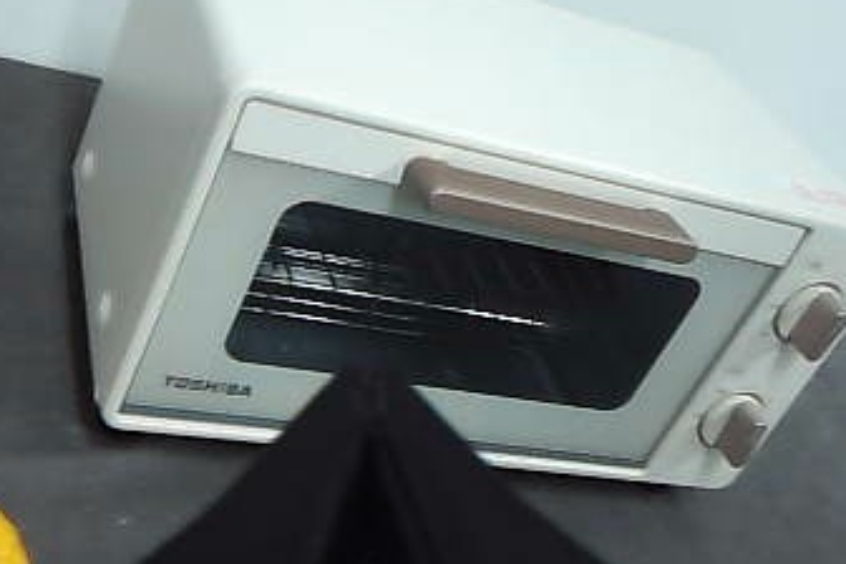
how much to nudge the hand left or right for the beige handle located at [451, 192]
0.032 m right
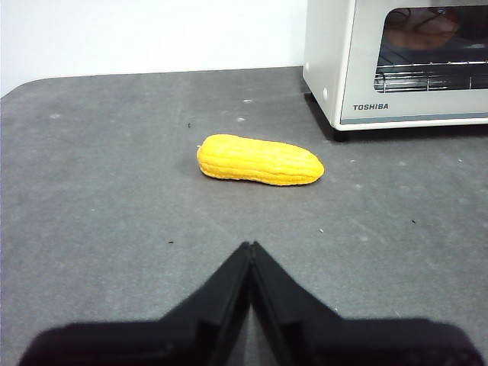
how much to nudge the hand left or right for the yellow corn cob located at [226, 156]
0.025 m left
